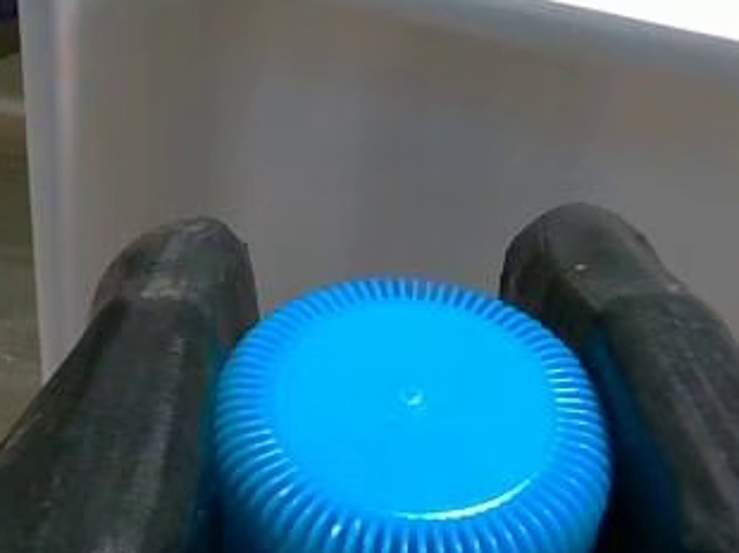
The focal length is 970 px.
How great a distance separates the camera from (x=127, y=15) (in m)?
0.22

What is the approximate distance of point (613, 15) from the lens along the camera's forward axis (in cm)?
17.3

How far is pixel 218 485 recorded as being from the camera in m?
0.07

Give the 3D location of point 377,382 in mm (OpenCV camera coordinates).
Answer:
(0, 8, 73)

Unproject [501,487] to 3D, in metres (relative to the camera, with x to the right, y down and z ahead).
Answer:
(0.009, 0.014, 0.067)

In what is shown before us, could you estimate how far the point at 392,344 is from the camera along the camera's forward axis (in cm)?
7.6

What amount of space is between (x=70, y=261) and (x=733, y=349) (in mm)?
213

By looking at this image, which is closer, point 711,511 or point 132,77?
point 711,511

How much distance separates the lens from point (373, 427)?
70mm

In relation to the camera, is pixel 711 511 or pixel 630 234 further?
pixel 630 234

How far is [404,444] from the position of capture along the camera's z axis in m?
0.07

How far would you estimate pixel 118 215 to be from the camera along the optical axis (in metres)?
0.26

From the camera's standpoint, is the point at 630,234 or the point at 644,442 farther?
the point at 630,234

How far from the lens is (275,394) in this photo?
0.234ft

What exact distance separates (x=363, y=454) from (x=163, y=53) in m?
0.18

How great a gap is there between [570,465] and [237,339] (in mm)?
30

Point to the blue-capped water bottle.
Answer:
(408,454)
